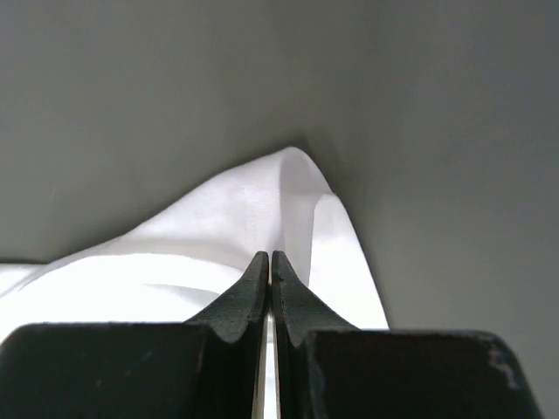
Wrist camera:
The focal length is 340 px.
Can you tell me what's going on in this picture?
Two black gripper fingers meet at the bottom of the view, over a rumpled white cloth lying on a plain grey surface.
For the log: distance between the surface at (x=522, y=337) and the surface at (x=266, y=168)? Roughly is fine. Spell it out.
Six inches.
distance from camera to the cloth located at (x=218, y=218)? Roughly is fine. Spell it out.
Seven inches.
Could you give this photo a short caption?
White cloth at a gripper's tips
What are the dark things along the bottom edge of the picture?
Gripper fingers
